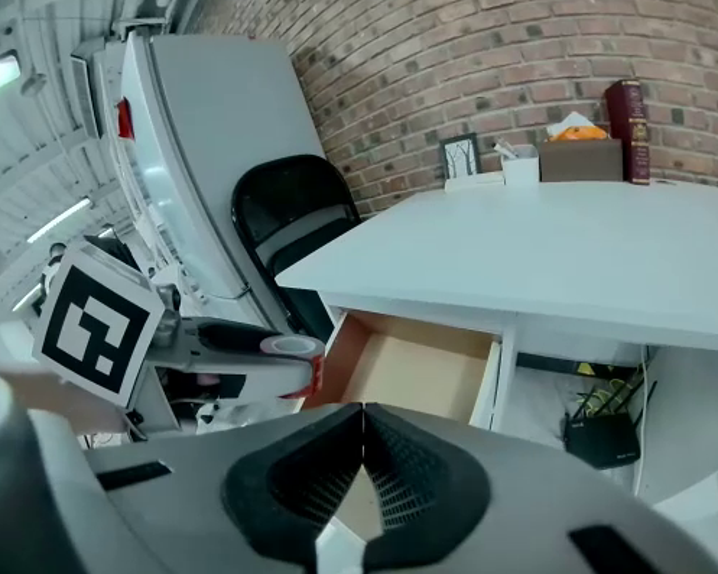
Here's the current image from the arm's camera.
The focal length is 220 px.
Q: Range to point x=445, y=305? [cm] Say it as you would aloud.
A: Twenty-five centimetres
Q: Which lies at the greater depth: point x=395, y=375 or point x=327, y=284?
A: Point x=395, y=375
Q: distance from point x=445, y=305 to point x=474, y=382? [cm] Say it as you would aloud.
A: Seventeen centimetres
